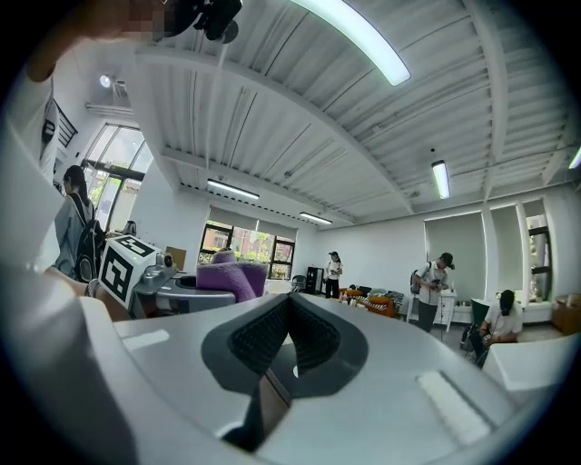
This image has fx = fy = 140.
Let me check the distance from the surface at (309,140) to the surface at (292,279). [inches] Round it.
187

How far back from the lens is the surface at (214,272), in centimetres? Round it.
17

